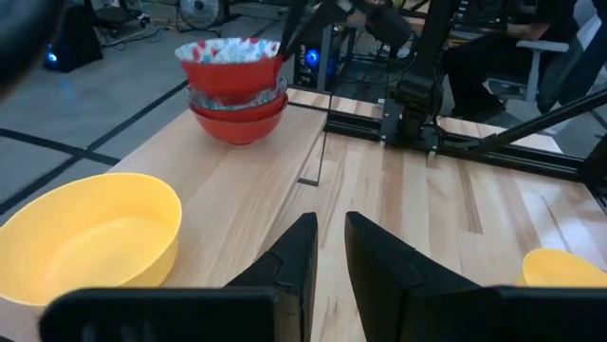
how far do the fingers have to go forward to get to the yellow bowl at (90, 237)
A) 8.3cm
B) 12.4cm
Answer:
B
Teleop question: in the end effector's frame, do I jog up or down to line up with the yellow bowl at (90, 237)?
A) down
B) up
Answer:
A
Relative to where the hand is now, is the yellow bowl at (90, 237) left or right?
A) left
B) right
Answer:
A
